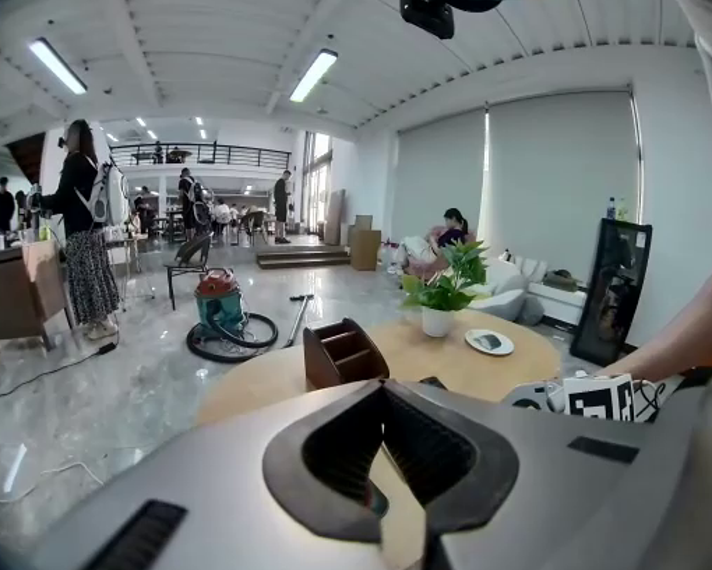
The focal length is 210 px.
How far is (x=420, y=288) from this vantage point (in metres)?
0.637

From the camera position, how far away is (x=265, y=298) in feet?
7.098

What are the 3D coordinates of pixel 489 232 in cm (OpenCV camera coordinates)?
(166.8, -65.9, 229.1)

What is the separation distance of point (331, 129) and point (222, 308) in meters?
4.001

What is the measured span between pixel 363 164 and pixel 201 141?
487.7 centimetres

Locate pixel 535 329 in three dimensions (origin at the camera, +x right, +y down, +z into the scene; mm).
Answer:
(1709, 444, 1594)

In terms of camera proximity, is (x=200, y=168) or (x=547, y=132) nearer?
(x=547, y=132)

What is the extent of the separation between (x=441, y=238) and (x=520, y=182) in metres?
1.168

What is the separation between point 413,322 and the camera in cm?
72.5

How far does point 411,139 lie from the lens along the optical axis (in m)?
3.067

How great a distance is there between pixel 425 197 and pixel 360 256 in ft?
4.830

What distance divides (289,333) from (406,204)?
288.7cm

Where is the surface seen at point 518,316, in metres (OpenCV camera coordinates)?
(1.600, 0.328, 1.726)

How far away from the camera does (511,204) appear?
6.505 feet

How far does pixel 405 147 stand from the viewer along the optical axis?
319.4 centimetres

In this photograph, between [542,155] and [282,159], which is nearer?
[542,155]

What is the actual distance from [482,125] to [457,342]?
3000mm

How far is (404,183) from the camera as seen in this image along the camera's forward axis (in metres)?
3.357

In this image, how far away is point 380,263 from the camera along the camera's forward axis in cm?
368.5

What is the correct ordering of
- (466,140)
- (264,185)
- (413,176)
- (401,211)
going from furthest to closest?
(264,185)
(401,211)
(413,176)
(466,140)

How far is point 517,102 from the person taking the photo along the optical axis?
1583 millimetres

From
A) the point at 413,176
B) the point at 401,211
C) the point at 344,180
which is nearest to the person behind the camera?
the point at 413,176

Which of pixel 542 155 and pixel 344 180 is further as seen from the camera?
pixel 344 180
